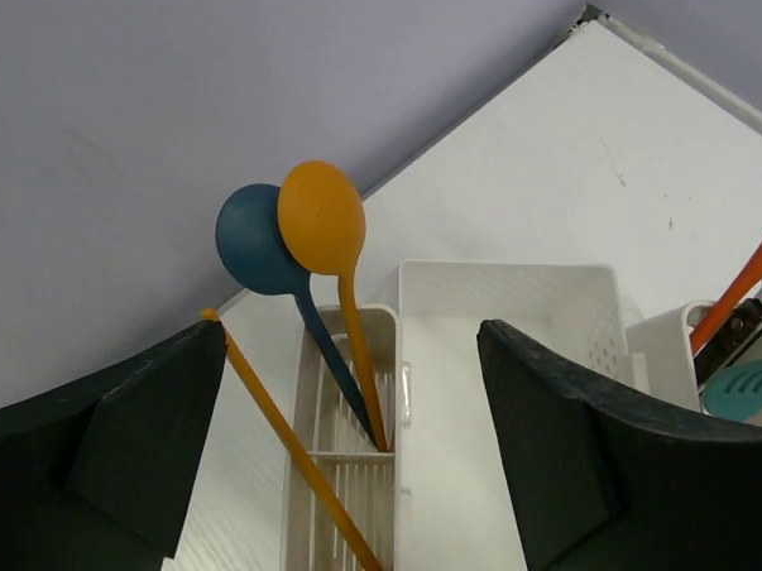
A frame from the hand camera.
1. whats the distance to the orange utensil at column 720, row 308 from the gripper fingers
That's about 16.6 centimeters.
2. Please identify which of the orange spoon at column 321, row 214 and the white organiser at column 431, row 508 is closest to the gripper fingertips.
The orange spoon is closer.
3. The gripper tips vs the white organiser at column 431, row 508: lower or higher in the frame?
In the frame, the gripper tips appear higher than the white organiser at column 431, row 508.
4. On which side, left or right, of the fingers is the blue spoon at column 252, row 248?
My answer: left.
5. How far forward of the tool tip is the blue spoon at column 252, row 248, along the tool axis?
4.1 centimeters along the approach axis.
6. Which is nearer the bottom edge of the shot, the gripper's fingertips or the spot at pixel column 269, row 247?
The gripper's fingertips are nearer the bottom of the shot than the spot at pixel column 269, row 247.
